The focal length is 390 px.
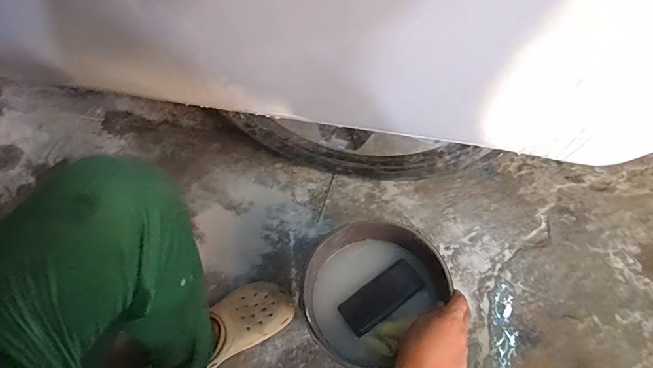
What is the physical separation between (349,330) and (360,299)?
5.1cm

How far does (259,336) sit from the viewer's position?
0.766 meters

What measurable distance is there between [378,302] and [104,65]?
57.7 cm

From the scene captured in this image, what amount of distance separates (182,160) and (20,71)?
682mm

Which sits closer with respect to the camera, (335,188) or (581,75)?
(581,75)

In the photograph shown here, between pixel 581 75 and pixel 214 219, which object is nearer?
pixel 581 75

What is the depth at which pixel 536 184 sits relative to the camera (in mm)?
899

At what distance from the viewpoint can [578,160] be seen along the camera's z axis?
518 mm

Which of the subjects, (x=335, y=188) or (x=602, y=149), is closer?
(x=602, y=149)

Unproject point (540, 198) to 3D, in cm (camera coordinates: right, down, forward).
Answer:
(48.7, 3.2, 88.1)

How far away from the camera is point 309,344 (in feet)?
2.576

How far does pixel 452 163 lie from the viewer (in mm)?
796

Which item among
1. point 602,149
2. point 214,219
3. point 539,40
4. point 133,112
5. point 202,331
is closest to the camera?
point 539,40

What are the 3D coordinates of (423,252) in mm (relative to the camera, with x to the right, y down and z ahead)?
(188, 132, 750)

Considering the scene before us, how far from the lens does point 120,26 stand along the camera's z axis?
51.0 cm

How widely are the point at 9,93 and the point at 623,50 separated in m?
1.571

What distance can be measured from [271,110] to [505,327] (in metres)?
0.607

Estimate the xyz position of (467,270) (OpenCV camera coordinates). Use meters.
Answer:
(0.300, 0.185, 0.825)

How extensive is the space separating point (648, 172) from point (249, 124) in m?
0.937

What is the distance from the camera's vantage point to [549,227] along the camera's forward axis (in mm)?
853

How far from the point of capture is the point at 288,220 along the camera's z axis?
3.039 ft

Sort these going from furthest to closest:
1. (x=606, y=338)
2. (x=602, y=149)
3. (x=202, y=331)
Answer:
(x=606, y=338) > (x=202, y=331) > (x=602, y=149)

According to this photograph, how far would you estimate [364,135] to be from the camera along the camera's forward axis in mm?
832
